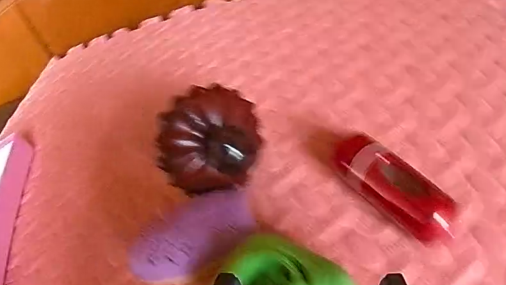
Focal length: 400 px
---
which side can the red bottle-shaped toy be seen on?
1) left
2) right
2) right
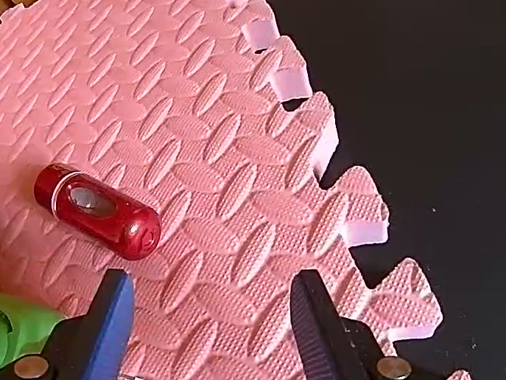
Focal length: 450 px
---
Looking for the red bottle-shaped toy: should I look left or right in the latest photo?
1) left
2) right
1) left
